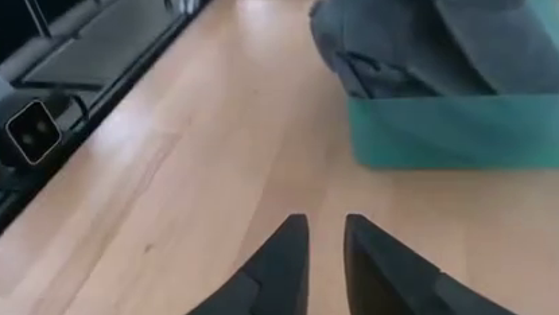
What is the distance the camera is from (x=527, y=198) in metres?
0.301

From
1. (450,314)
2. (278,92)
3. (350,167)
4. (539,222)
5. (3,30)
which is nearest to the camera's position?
(450,314)

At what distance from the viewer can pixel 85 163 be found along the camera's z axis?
0.398 metres

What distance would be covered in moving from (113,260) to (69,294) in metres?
0.035

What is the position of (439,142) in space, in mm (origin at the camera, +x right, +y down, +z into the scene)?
(115, -11, 313)

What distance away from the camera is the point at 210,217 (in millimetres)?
329

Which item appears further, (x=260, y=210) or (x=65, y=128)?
(x=65, y=128)

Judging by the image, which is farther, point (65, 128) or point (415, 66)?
point (65, 128)

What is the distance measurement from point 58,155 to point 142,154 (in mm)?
74

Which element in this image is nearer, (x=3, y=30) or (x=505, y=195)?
(x=505, y=195)

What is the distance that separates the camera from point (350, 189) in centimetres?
32.9

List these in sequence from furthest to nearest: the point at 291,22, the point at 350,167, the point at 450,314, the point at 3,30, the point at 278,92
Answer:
1. the point at 3,30
2. the point at 291,22
3. the point at 278,92
4. the point at 350,167
5. the point at 450,314

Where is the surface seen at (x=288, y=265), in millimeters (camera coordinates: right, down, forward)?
(2, 19, 77)

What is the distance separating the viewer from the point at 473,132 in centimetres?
30.2

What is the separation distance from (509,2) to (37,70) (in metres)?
0.509

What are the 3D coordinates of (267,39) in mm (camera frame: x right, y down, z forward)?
(-14, -140, 524)

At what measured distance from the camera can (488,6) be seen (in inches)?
10.79

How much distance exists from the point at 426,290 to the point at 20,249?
0.350 m

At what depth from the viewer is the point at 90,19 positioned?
624mm

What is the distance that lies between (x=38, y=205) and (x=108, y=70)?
0.191 metres

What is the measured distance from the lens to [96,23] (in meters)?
0.608

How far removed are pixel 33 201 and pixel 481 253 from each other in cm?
35.2

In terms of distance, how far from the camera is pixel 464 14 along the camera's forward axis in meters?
0.273
